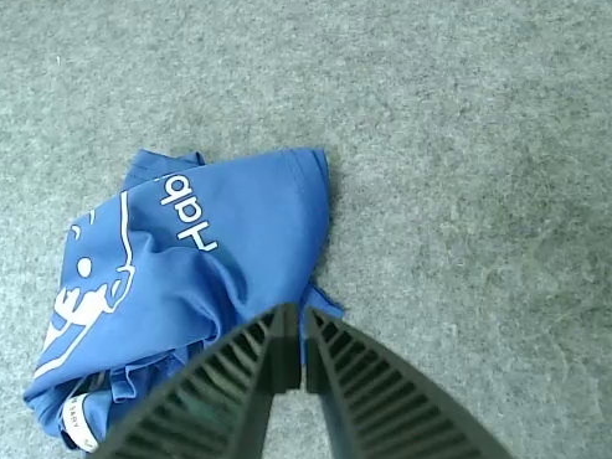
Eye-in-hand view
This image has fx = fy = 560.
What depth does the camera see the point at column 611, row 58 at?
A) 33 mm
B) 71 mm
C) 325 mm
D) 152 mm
C)
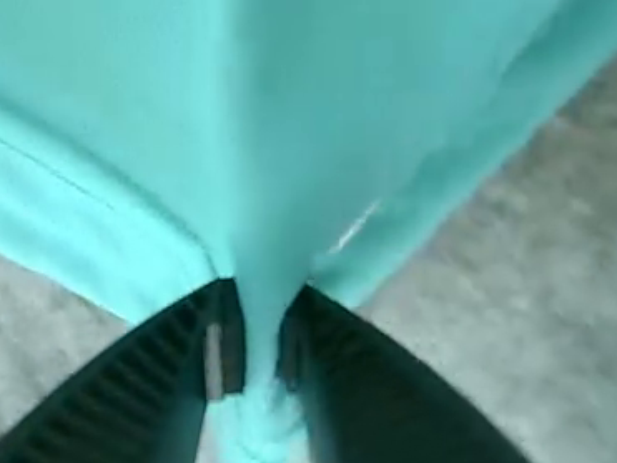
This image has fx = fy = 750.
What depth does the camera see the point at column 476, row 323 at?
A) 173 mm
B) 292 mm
A)
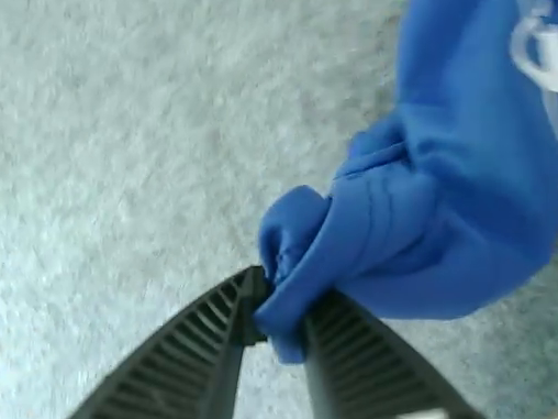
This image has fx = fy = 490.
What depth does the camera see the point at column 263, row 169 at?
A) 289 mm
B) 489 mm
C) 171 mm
A)
